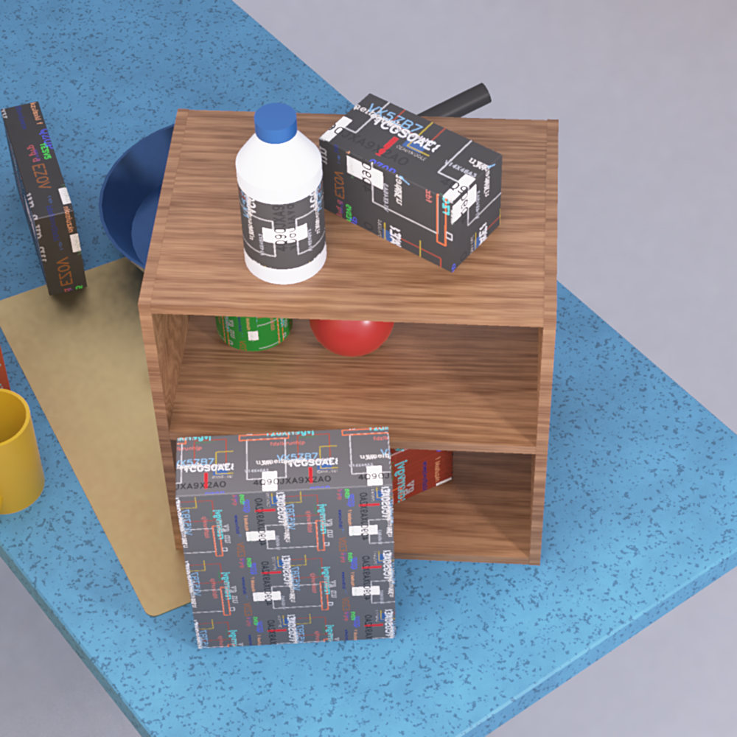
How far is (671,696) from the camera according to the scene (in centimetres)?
230.6

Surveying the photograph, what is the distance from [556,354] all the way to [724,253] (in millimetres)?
1000

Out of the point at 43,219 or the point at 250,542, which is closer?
the point at 250,542

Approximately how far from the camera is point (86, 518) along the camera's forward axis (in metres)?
1.735

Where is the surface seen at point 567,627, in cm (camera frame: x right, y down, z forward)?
(16.3, 21.2, 164.7)

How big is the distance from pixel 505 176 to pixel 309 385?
232 millimetres

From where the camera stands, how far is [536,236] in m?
1.525

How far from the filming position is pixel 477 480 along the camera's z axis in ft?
5.708

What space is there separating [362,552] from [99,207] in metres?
0.542

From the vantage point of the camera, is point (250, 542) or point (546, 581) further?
point (546, 581)

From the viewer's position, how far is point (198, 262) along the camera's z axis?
1.515 m

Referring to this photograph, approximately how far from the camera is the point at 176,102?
2.104 metres

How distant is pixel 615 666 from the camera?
7.659 ft

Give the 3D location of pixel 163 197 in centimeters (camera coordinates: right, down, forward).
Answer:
(-15.9, -13.3, 156.4)

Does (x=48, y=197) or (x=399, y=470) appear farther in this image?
(x=48, y=197)

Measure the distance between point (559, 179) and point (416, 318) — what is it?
145.8cm

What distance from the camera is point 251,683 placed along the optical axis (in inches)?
63.69
